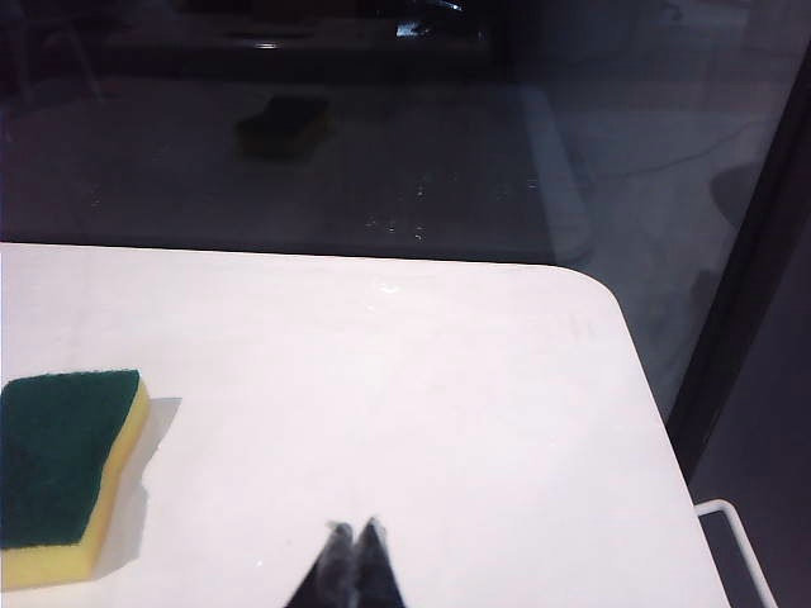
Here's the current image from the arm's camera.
Give a pixel on a sponge, and its distance along the optical axis in centimeters. 62,473, 26.3 centimetres
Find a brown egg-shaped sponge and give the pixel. Not in frame.
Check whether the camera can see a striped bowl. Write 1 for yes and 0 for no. 0
